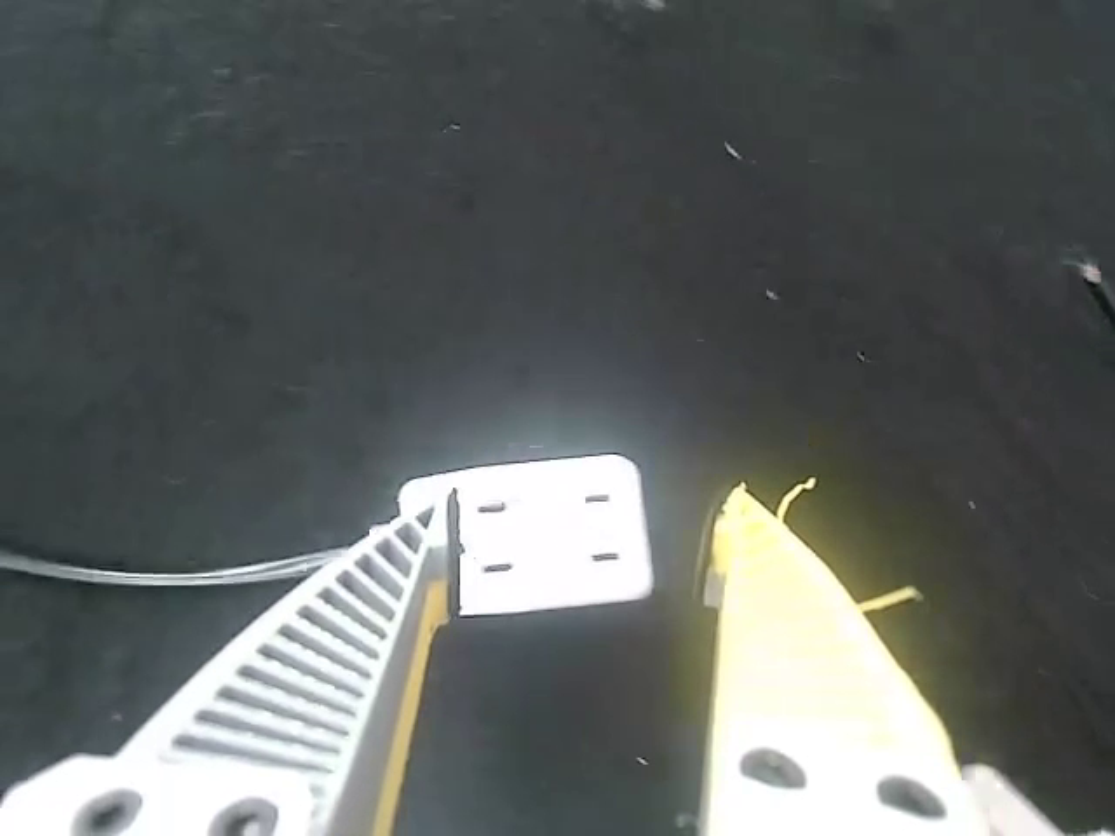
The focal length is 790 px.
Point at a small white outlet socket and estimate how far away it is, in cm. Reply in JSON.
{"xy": [544, 533], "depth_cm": 16.5}
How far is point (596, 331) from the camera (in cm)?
20.2
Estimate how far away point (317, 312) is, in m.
0.19
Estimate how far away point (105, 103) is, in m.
0.20
